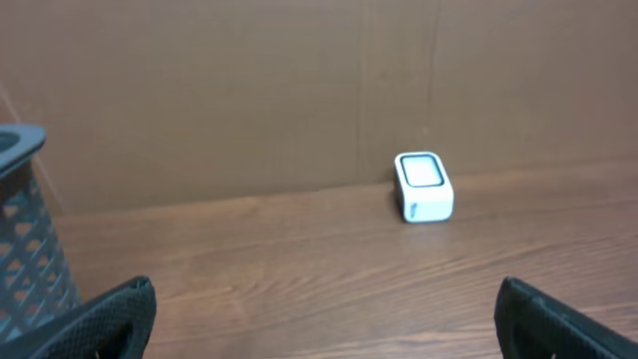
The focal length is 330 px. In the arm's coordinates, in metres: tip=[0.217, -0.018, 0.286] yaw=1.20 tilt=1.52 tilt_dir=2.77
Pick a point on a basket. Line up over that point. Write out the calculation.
Basket: at (22, 150)
Going straight down, the gripper lands: below the image
Error right in the image ≈ -0.259 m
Error up in the image ≈ 0.188 m
Image right, in the arm's axes = (cos(yaw), sin(yaw)) = (cos(1.20), sin(1.20)) = (0.362, 0.932)
Image up, in the arm's axes = (-sin(yaw), cos(yaw)) = (-0.932, 0.362)
Move = error right × image right + error up × image up = -0.259 × (0.362, 0.932) + 0.188 × (-0.932, 0.362) = (-0.269, -0.173) m
Target = tip + move = (0.217, -0.018) + (-0.269, -0.173) = (-0.052, -0.191) m
Distance to move = √((-0.269)² + (-0.173)²) = 0.320 m
Lined up before the move (within 0.02 m)? 0.320 ≥ 0.02, so no
